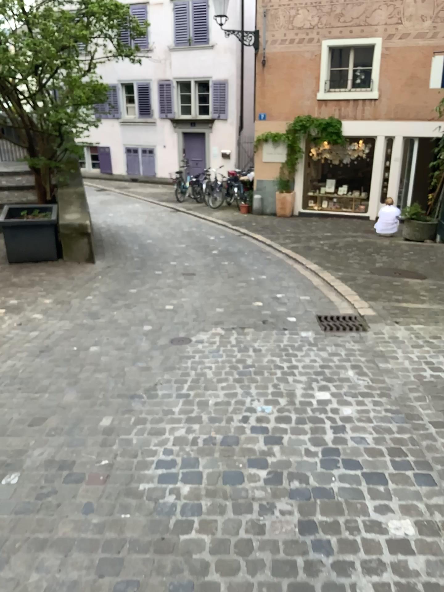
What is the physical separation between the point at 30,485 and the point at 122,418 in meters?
0.66

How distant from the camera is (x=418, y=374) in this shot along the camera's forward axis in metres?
3.31

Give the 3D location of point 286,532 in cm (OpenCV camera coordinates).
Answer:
(26, 96, 196)

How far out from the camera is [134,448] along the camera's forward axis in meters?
2.54

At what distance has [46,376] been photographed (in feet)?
11.1

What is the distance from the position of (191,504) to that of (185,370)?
4.56 ft

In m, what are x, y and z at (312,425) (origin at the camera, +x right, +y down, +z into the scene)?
(0.50, 0.75, 2.72)

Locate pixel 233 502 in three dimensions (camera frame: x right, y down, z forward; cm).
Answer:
(5, 92, 214)

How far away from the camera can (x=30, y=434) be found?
2.68m

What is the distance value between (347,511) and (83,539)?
42.3 inches

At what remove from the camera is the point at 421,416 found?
2.80 meters

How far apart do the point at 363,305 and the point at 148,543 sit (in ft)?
11.4

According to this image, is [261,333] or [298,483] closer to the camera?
[298,483]

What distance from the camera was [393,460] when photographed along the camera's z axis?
240 cm

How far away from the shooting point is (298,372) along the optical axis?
3398 millimetres

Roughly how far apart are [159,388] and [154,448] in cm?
68

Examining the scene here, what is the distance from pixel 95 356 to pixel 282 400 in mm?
1504

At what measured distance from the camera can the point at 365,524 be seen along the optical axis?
6.54ft

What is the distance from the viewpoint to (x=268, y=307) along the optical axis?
4.92 m
